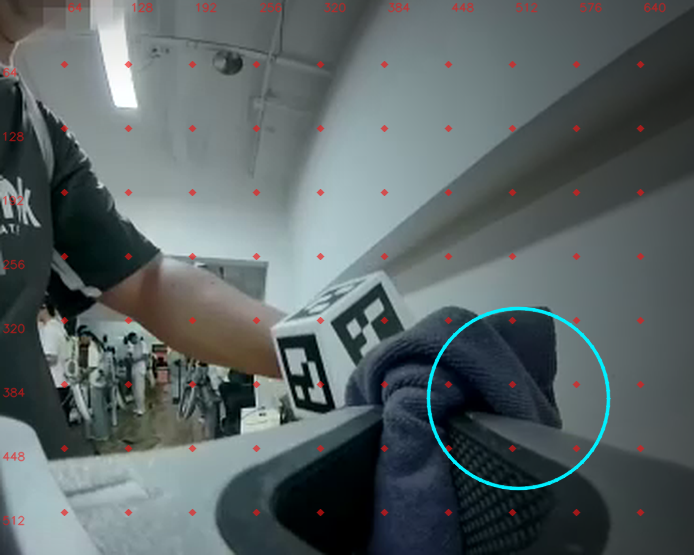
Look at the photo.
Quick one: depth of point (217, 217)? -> ~9.6 feet
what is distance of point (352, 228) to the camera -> ~3.7 feet
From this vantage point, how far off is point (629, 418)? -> ~1.0 feet
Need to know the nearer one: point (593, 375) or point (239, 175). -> point (593, 375)
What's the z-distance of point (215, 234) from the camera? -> ~9.5 feet
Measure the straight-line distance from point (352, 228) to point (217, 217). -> ~7.5 feet
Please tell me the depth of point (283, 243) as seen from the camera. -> ~9.7 feet
